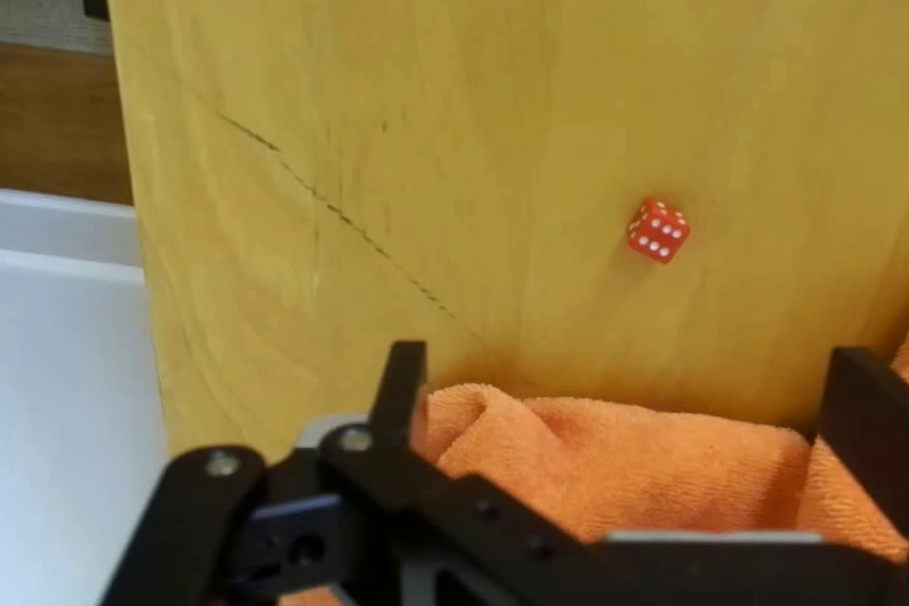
Width-wise, the small red die located at 657,228 comes in at 0.02 metres.
Along the camera's viewing axis, the small red die located at 657,228 is 0.25 metres out.
